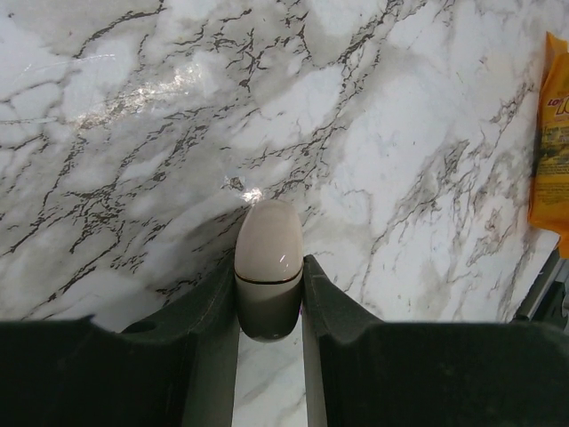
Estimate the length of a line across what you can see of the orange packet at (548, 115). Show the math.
Actual span: about 19.8 cm
Endpoints: (548, 33), (548, 229)
Span in the image = 229 - 33 = 196 px
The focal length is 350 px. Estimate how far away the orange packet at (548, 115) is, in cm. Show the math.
Depth = focal length * actual span / span in the image = 350 * 19.8 / 196 = 35.4 cm
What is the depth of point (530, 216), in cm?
36.0
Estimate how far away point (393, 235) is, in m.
0.222
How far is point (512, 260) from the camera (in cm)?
34.7
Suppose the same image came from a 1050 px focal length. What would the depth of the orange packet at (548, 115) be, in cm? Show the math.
Depth = focal length * actual span / span in the image = 1050 * 19.8 / 196 = 106.1 cm
